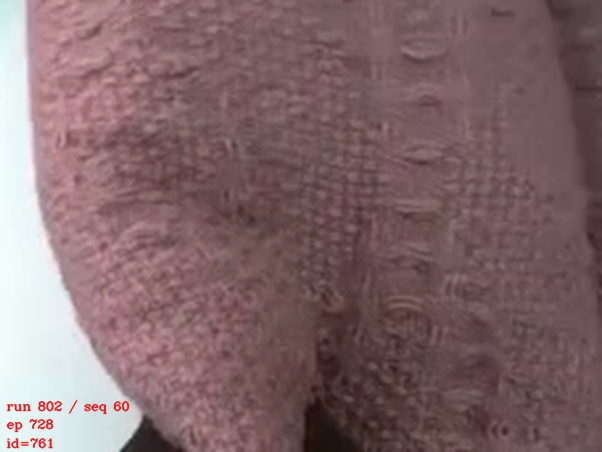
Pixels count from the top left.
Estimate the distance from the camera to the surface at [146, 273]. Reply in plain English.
It's roughly 9.5 cm from the lens.
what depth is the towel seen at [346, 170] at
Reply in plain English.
About 11.4 cm from the camera.
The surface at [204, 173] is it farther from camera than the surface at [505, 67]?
No
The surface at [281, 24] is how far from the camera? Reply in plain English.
Roughly 11.5 cm.
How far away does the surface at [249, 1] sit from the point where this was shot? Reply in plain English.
The surface at [249, 1] sits about 11.3 cm away.
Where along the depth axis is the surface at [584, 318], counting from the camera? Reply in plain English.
About 12.8 cm.
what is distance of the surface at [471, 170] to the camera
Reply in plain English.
Depth: 12.3 cm.
